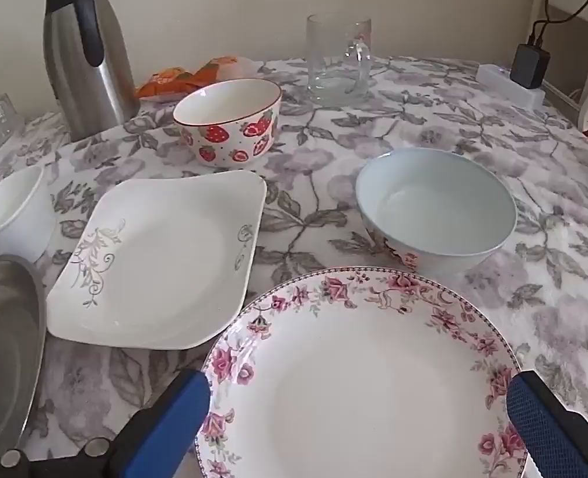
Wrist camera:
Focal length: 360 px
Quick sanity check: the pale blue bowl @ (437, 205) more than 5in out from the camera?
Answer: Yes.
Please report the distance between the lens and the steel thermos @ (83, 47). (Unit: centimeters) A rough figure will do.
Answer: 34
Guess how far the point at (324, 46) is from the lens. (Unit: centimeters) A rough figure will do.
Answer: 39
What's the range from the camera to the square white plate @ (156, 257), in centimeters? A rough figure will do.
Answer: 28
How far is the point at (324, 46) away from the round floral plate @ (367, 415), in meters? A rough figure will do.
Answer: 0.39
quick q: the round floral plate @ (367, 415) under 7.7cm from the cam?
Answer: No.
